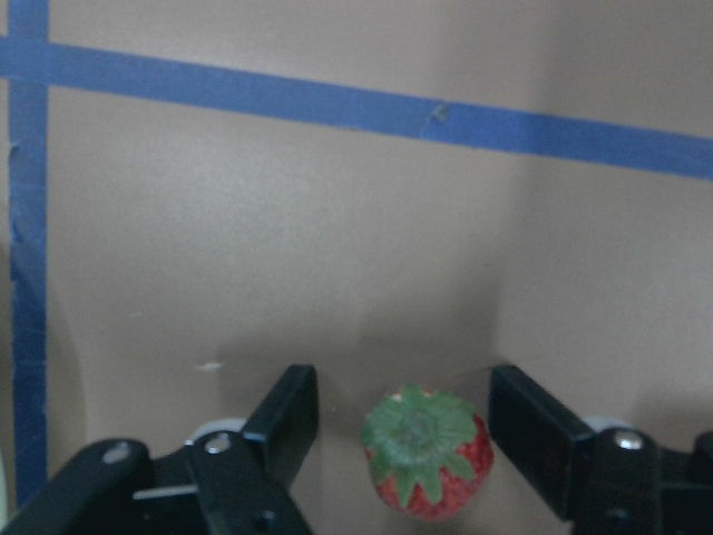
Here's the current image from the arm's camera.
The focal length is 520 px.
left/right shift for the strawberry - 0.3 cm to the right.
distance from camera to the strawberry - 12.1 cm.
